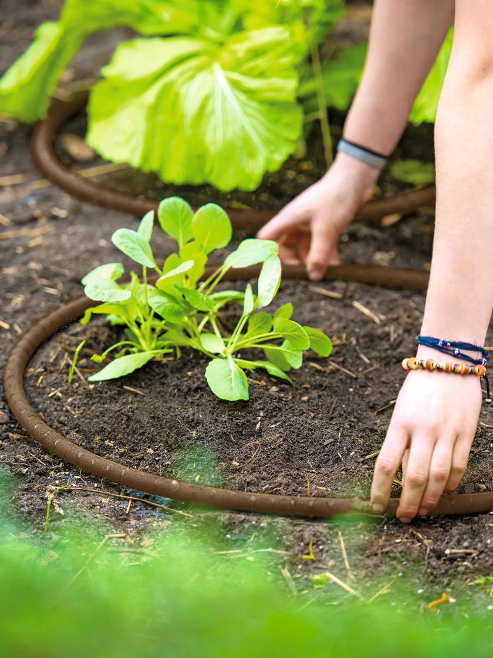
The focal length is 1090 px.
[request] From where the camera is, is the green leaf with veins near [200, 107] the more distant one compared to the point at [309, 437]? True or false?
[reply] true
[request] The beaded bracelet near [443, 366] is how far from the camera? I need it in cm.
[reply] 75.6 centimetres
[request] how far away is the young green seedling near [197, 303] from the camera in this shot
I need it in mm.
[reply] 859 millimetres
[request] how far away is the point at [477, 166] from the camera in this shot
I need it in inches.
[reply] 29.5 inches
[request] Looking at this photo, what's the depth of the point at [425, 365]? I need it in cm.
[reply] 75.9 centimetres
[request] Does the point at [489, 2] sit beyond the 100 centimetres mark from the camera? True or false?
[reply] false
